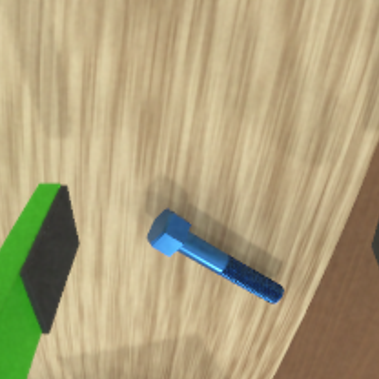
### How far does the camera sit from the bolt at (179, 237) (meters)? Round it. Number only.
0.14

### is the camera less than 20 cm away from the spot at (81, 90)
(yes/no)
yes

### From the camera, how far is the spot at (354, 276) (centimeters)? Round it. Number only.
17

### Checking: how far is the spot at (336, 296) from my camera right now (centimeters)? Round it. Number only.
17

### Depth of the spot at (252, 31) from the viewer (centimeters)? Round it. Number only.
11

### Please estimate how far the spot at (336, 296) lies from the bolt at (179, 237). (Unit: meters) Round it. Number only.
0.08

